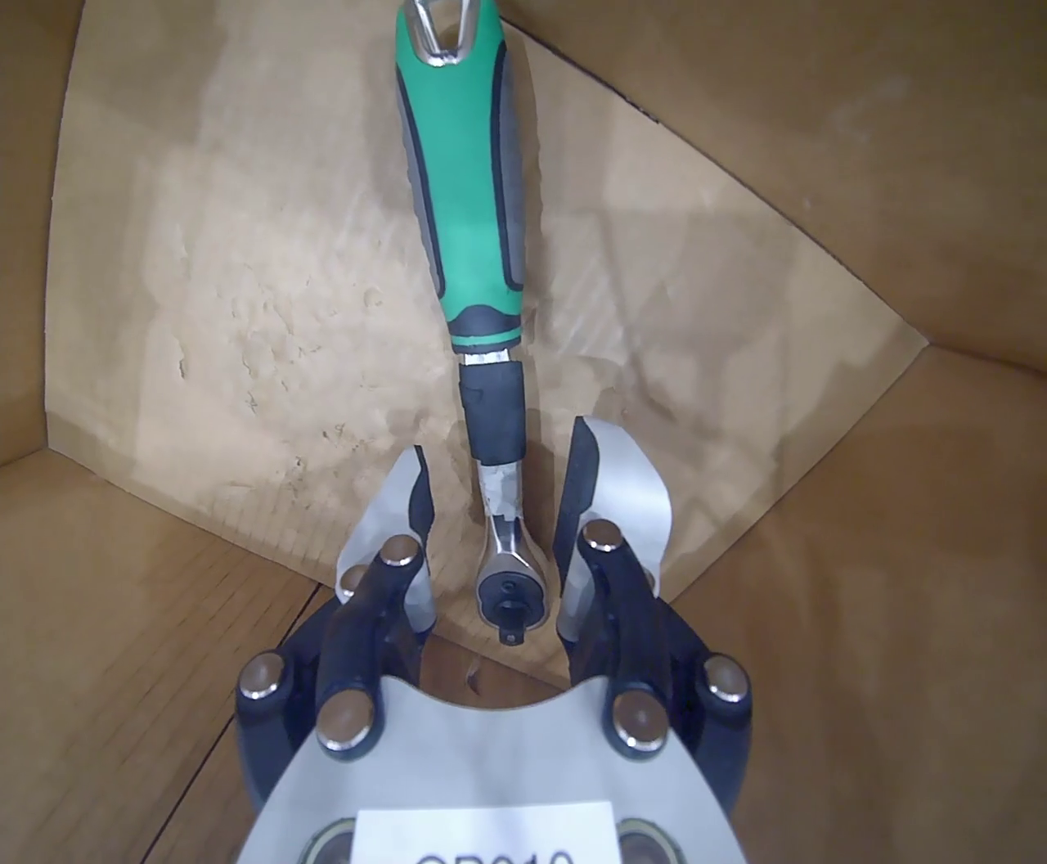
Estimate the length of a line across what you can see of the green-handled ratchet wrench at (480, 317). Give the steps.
Actual size ≈ 18.2 cm
Edge pixels: (449, 39), (517, 643)
Size in pixels = √((517 − 449)² + (643 − 39)²) = 608 px
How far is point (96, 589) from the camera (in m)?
0.140
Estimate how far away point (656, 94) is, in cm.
9.8
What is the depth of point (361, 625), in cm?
7.2
